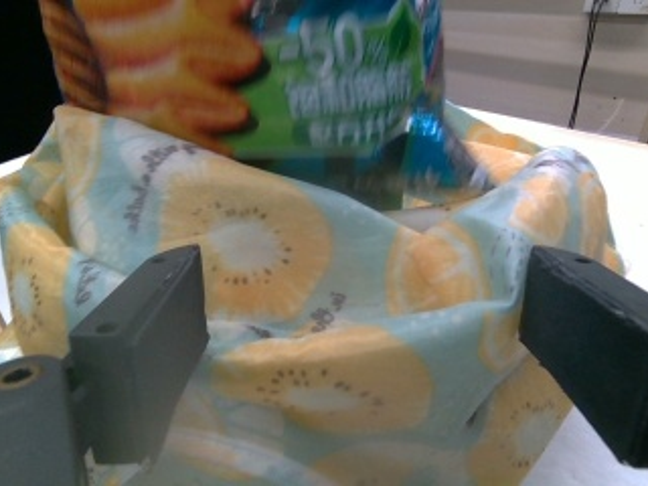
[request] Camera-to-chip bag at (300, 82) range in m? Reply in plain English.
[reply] Relative to the camera, the chip bag at (300, 82) sits at a depth of 0.123 metres.
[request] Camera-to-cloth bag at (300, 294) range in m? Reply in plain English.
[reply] Relative to the camera, the cloth bag at (300, 294) sits at a depth of 0.125 metres.
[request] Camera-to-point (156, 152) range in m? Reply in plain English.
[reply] Relative to the camera, point (156, 152) sits at a depth of 0.131 metres.
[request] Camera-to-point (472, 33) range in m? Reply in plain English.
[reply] Relative to the camera, point (472, 33) sits at a depth of 1.489 metres.
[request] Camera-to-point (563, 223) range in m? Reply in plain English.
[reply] Relative to the camera, point (563, 223) sits at a depth of 0.118 metres.
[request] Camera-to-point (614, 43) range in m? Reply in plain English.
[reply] Relative to the camera, point (614, 43) sits at a depth of 1.250 metres.
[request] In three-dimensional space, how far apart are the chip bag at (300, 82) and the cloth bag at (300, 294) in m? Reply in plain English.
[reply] The distance of the chip bag at (300, 82) from the cloth bag at (300, 294) is about 0.060 metres.
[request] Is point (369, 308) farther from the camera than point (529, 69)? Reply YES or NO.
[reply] NO
